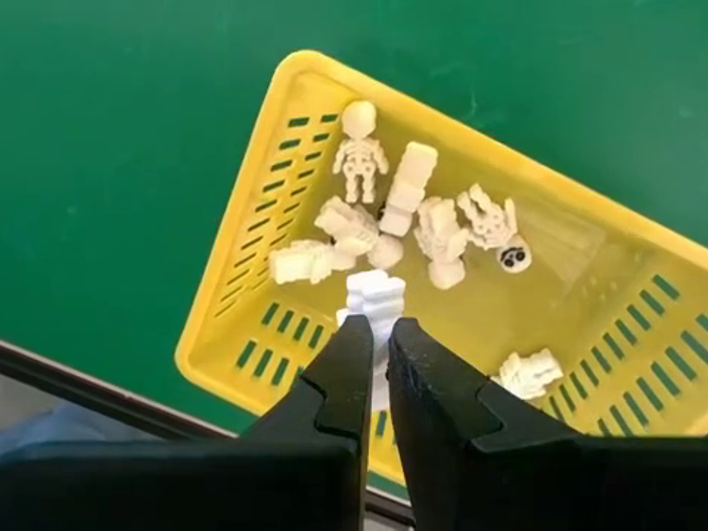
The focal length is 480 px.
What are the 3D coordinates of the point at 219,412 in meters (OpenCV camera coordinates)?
(-0.069, 0.075, 0.243)

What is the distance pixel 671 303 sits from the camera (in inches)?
6.34

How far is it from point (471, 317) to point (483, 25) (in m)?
0.107

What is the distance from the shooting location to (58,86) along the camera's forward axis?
0.610 feet

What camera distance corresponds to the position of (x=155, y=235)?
206mm

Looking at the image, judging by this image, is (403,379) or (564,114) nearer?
(403,379)

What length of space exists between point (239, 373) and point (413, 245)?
8.0 centimetres

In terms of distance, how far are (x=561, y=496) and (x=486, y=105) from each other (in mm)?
148

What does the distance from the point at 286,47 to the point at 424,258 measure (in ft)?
0.302

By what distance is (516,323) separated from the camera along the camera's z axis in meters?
0.194

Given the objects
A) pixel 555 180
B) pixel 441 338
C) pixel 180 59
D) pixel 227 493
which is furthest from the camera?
pixel 441 338

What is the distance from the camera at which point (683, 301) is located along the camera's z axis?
6.17 inches

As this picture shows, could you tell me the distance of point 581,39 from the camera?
15.2cm

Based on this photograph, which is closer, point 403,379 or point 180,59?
point 403,379

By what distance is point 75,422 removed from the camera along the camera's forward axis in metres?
0.264

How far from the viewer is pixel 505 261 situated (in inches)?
6.84

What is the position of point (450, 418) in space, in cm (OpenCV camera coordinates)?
(1.3, 2.0, 6.5)

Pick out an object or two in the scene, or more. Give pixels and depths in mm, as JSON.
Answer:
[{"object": "yellow tray", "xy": [258, 280], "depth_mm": 184}]
